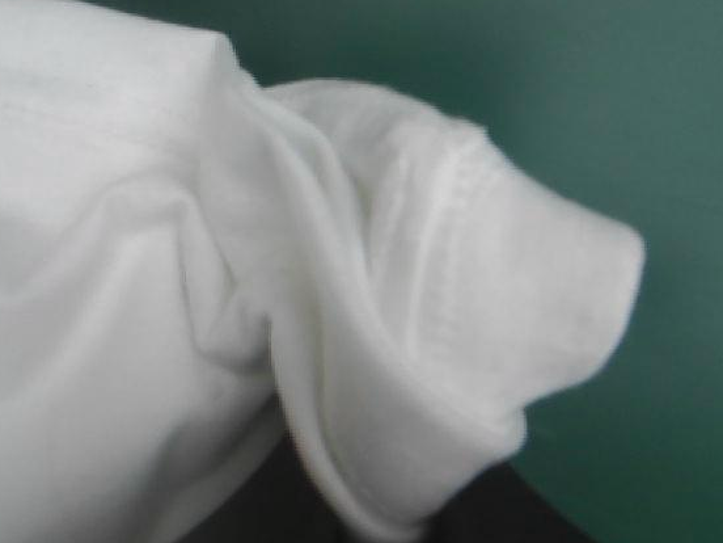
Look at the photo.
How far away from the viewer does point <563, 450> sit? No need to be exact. Depth: 0.14 metres.
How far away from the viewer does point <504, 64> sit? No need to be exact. Depth: 0.12 metres.
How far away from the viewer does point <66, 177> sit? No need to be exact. Depth: 0.12 metres.
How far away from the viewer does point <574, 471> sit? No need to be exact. Depth: 0.14 metres.
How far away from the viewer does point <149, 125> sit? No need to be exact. Depth: 0.12 metres.
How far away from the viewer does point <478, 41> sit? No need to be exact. Depth: 0.12 metres.
